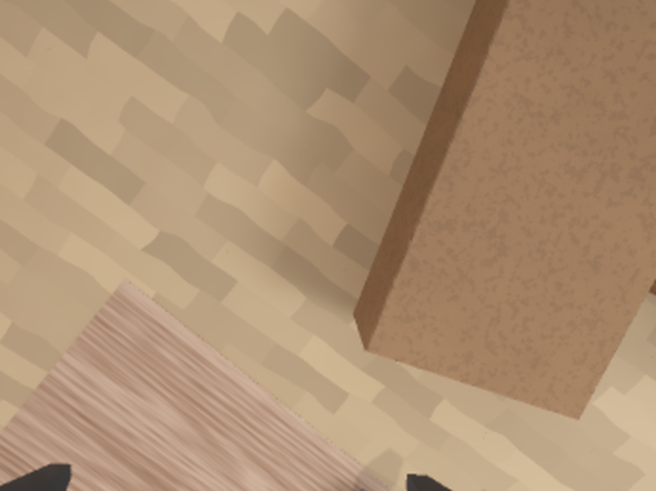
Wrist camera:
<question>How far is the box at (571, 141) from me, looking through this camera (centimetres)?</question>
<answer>25.6 cm</answer>
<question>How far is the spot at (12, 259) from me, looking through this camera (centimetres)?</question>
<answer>30.6 cm</answer>
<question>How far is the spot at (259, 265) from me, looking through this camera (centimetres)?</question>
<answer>31.4 cm</answer>
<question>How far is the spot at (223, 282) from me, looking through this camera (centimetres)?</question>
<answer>31.5 cm</answer>
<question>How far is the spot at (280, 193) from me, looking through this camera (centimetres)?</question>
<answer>30.8 cm</answer>
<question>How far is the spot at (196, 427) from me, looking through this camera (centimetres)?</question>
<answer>32.9 cm</answer>
